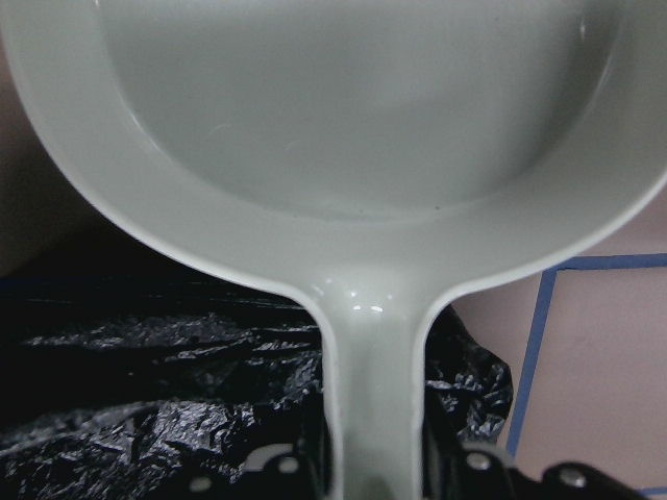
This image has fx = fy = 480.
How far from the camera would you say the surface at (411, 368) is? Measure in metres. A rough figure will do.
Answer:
0.14 metres
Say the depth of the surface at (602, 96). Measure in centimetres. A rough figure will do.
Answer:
18 centimetres
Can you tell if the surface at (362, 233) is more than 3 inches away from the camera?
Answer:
yes
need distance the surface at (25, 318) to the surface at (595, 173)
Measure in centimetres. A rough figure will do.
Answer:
26 centimetres
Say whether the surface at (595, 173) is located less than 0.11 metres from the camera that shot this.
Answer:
no
